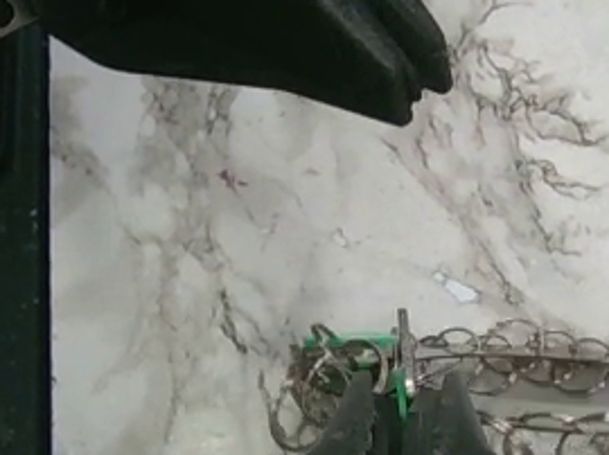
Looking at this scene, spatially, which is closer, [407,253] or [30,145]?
[407,253]

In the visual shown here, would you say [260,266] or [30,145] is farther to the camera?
[30,145]

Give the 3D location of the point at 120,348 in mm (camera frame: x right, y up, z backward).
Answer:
(-67, -45, -341)

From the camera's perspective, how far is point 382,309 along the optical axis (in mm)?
326

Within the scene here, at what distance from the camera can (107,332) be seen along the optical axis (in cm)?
34.7

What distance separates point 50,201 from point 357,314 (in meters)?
0.148

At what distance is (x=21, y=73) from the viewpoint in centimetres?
43.9

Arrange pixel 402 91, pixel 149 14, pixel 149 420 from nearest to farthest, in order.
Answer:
pixel 402 91
pixel 149 14
pixel 149 420

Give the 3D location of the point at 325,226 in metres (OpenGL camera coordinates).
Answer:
(0.009, 0.000, -0.354)

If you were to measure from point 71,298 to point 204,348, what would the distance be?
0.062 meters

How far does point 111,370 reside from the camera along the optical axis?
336 millimetres

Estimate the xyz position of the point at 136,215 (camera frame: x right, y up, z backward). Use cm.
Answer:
(-6.7, 0.5, -37.9)

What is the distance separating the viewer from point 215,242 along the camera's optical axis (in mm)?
362

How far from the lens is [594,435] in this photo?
0.926 ft

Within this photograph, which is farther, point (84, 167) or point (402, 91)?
point (84, 167)

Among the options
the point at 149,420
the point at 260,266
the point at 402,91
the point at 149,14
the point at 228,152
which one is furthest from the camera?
the point at 228,152

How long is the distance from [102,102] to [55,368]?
5.37 inches

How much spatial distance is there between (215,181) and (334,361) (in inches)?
4.30

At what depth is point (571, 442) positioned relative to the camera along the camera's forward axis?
28.3 cm

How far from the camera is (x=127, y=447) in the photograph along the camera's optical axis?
0.315 m

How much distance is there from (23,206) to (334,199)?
132 mm

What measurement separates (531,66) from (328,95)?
250 mm

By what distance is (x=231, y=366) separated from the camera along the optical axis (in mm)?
325
